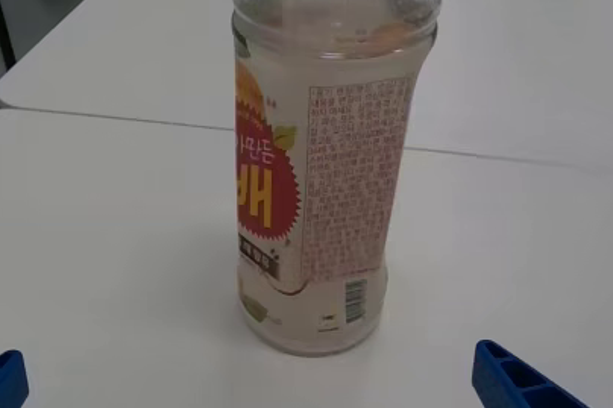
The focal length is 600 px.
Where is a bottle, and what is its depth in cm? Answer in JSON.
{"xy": [333, 26], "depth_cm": 17.0}
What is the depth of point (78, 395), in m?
0.247
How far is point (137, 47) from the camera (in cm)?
51.1
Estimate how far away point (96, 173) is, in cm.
36.8
